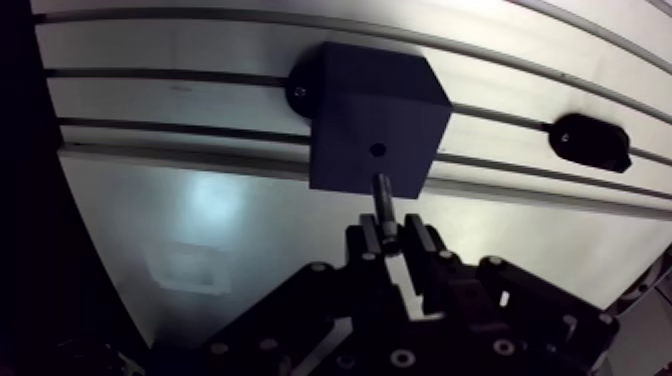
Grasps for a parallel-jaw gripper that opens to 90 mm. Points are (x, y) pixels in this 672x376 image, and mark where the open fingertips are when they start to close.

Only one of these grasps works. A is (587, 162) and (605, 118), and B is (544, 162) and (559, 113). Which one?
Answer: A

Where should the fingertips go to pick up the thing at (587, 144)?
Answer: [[589, 170], [606, 108]]

